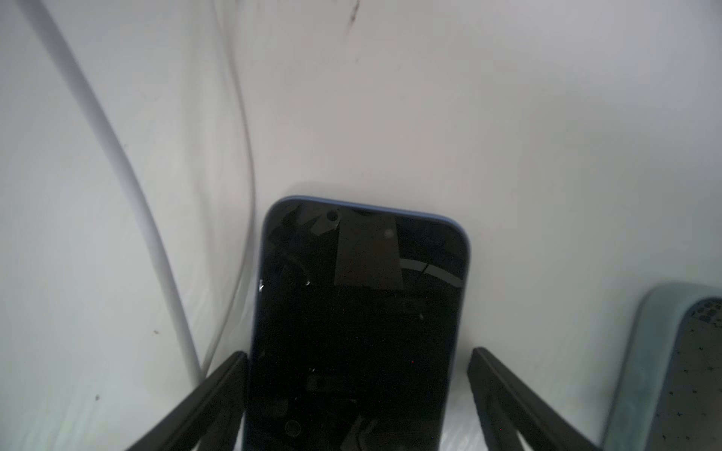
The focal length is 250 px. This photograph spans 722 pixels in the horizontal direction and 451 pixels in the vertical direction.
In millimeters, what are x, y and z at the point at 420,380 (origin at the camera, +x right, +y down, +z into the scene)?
(23, 54, 91)

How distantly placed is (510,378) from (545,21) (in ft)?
0.383

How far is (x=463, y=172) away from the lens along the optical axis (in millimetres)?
96

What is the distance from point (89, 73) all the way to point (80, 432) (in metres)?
0.132

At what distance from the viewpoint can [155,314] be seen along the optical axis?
0.325 feet

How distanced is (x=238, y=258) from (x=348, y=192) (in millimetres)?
49

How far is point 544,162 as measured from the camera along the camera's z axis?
95 millimetres

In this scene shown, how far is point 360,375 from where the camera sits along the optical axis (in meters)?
0.091

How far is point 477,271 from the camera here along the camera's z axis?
9.7 centimetres

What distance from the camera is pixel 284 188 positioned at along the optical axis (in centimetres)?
9.7

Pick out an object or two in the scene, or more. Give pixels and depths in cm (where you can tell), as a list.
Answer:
- black-screened phone (360, 312): 9.0 cm
- light-blue case (672, 371)

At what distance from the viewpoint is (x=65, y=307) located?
0.327ft

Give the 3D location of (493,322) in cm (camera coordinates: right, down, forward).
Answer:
(5.3, 3.7, 9.8)

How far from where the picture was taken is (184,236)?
0.320 ft

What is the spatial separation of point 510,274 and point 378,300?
2.06 inches
